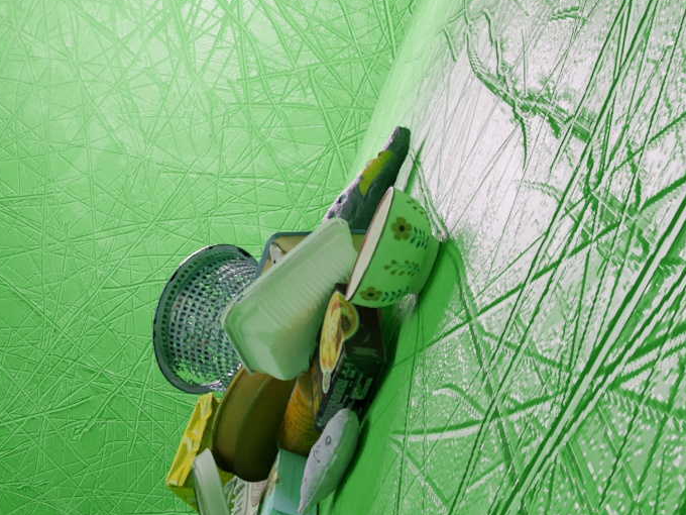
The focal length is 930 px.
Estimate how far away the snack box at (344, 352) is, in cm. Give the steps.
Edges: (349, 302), (320, 431)
True span ≈ 13.2 cm
Span in pixels = √((349 - 320)² + (431 - 302)²) = 132 px
Distance from the camera = focal length × true span / span in pixels = 930 × 13.2 / 132 = 93.0 cm
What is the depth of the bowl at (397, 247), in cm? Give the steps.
Edges: (408, 194), (363, 306)
True span ≈ 11.2 cm
Span in pixels = √((408 - 363)² + (306 - 194)²) = 121 px
Distance from the camera = focal length × true span / span in pixels = 930 × 11.2 / 121 = 86.1 cm
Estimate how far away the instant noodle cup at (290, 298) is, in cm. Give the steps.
Edges: (336, 218), (261, 374)
True span ≈ 18.5 cm
Span in pixels = √((336 - 261)² + (374 - 218)²) = 173 px
Distance from the camera = focal length × true span / span in pixels = 930 × 18.5 / 173 = 99.5 cm
